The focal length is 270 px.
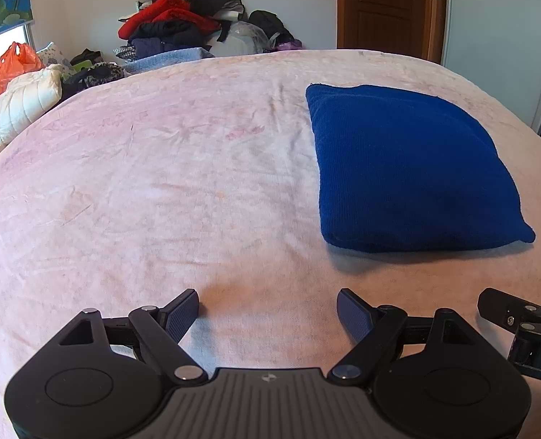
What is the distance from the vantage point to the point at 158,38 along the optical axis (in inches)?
52.19

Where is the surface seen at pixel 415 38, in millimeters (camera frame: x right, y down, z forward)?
(1325, -1678, 1795)

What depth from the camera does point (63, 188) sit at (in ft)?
0.86

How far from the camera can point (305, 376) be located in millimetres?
56

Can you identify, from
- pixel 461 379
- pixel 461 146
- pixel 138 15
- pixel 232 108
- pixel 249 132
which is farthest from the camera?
pixel 138 15

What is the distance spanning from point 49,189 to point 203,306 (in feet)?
0.94

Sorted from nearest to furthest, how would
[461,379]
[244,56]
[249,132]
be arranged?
[461,379] < [249,132] < [244,56]

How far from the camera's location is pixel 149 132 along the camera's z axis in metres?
0.33

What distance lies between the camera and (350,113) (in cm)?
23.8

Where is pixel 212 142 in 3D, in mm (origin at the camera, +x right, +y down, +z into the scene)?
(-66, -89, 295)

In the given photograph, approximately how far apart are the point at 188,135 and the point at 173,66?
1.641 ft

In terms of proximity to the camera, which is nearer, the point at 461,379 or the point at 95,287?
the point at 461,379

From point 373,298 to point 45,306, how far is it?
0.808ft

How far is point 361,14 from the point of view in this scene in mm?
1723

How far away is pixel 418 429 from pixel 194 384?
0.169ft

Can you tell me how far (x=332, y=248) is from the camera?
18.2 cm

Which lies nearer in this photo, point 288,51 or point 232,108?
point 232,108

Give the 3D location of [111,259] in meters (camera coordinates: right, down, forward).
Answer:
(-0.125, 0.030, 0.184)

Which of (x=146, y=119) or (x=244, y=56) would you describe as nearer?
(x=146, y=119)

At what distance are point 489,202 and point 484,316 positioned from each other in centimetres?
10.2

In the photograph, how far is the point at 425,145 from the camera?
202 millimetres

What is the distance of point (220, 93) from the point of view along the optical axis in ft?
1.37

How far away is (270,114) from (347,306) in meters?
0.28
